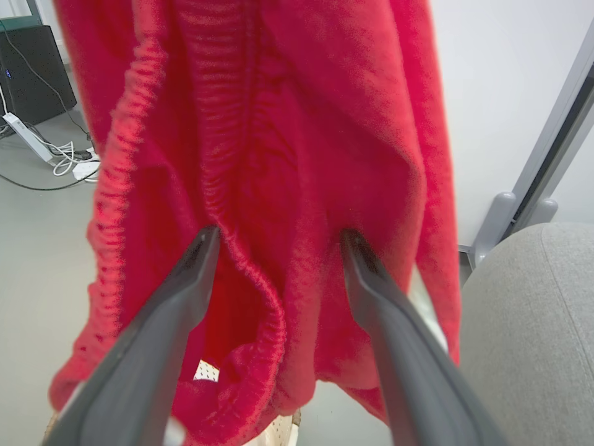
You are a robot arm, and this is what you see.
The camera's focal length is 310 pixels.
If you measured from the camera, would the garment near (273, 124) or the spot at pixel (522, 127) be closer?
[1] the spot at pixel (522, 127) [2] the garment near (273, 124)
2
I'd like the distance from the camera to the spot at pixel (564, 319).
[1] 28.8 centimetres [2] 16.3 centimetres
1
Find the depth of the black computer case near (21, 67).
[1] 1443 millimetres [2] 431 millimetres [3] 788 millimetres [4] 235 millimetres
1
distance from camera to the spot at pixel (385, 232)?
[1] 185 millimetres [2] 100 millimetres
2
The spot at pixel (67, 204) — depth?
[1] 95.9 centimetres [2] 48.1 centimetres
1
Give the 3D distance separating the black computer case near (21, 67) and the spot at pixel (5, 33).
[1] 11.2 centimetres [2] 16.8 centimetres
2
